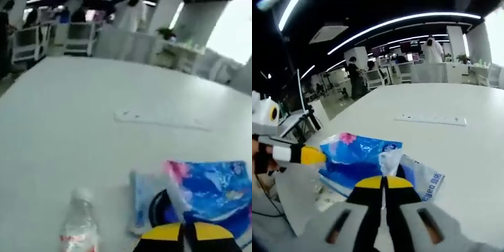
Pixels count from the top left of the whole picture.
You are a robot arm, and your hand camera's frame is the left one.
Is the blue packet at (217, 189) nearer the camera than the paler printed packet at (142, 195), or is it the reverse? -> The blue packet, it seems.
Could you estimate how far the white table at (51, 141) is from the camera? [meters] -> 0.336m from the camera.
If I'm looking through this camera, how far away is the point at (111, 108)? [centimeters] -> 47.0cm or so.
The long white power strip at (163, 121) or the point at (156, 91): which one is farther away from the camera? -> The point at (156, 91) is the more distant one.
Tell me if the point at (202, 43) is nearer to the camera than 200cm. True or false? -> false
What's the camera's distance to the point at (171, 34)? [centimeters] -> 294.5cm, roughly.
